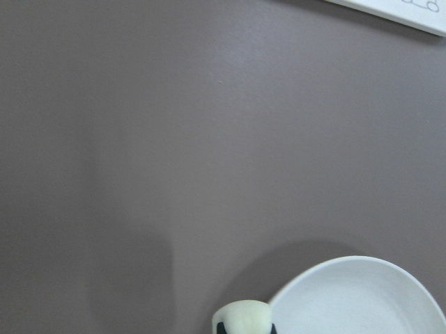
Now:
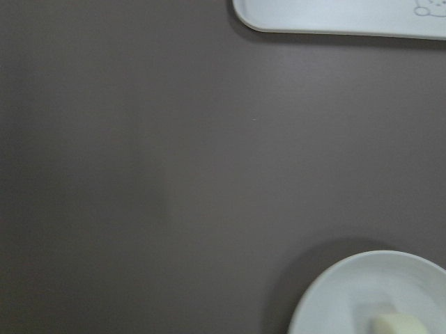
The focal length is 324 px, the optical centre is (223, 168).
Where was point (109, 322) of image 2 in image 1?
out of view
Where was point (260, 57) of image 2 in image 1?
[238, 9]
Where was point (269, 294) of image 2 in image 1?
hidden
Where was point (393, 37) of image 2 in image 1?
[378, 19]
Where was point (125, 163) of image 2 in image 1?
[41, 121]
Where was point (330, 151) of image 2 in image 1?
[313, 135]
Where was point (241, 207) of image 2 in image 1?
[205, 195]
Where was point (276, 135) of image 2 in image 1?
[253, 108]
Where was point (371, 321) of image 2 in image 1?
out of view
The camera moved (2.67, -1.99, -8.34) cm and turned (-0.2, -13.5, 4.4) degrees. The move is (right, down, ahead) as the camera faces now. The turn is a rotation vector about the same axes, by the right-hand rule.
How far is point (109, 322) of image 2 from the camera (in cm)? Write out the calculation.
Match in image 1: out of view, so can't triangulate
Estimated depth ≈ 28.9 cm
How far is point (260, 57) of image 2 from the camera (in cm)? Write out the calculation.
Match in image 1: (238, 9)
Lens distortion: small
Corrected for the turn = (238, 9) rotated by (0.2, 13.5, -4.4) degrees = (304, -2)
Disparity in y = -2 − 57 = -59 px
Pixels from centre = -2 − 168 = -170 px
Depth = (focal length × move down − pixels from centre × move ahead) / disparity = (324 × (-1.99) − (-170) × (-8.34)) / (-59) = (-644.76 − 1417.8) / (-59) = -2062.56 / (-59) = 35.0 cm
